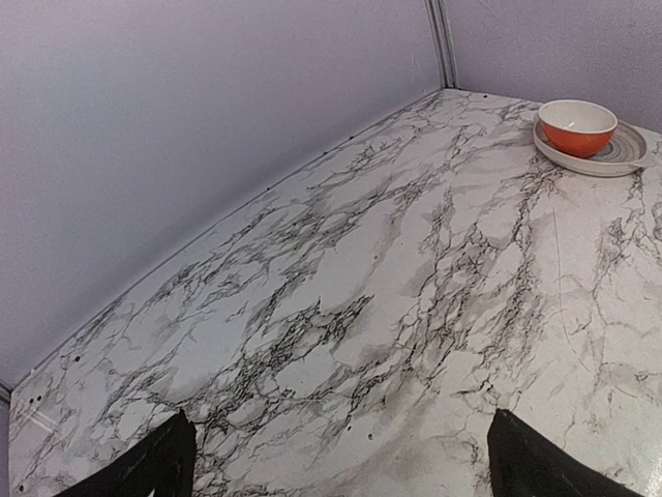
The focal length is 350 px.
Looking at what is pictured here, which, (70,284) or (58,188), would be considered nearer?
(58,188)

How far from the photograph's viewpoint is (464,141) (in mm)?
529

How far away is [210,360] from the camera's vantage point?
1.125ft

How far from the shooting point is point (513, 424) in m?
0.078

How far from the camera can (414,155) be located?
538 mm

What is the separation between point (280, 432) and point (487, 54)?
2.769ft

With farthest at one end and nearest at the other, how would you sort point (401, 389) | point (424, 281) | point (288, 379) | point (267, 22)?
point (267, 22) > point (424, 281) > point (288, 379) > point (401, 389)

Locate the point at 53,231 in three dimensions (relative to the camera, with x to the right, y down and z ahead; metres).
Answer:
(-0.440, -0.037, 0.416)

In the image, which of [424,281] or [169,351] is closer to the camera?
[424,281]

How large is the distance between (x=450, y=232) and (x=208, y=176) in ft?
1.315

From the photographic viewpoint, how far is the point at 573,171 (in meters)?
0.395

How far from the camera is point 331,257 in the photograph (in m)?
0.410

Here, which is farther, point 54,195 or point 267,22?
point 267,22

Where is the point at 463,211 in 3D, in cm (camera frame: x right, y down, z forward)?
(15.3, -5.3, 40.2)

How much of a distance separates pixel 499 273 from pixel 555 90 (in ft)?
1.838

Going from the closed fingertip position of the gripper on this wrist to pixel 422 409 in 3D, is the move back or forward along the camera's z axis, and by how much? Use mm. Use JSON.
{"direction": "forward", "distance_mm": 154}

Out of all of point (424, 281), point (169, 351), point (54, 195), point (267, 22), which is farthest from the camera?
point (267, 22)

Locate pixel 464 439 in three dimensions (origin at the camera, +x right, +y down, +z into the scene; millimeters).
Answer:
(92, 133, 218)

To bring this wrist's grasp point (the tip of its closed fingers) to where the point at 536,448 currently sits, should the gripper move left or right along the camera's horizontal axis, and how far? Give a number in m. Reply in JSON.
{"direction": "right", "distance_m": 0.047}

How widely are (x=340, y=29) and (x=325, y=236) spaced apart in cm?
44.0

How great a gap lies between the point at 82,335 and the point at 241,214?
33.6 cm

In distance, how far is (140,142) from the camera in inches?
18.15

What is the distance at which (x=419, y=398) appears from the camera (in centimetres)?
25.4

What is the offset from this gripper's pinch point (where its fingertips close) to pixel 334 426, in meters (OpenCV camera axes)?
(-0.003, 0.083, 0.164)

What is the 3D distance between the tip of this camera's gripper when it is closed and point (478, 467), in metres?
0.172

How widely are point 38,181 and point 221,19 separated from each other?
38.1 cm

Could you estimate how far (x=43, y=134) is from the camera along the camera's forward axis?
0.360 metres
